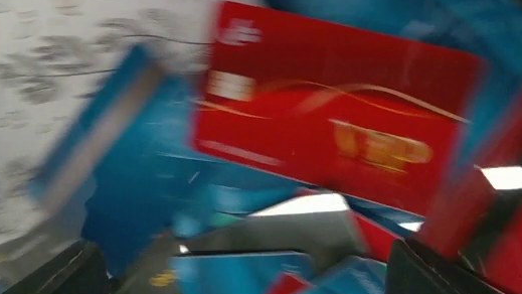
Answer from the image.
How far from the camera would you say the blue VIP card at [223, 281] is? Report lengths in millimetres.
approx. 165 millimetres
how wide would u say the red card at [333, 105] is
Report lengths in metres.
approx. 0.053 metres
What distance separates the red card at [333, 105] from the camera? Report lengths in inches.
approx. 5.6 inches
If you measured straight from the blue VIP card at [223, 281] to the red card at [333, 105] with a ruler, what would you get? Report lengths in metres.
approx. 0.080 metres
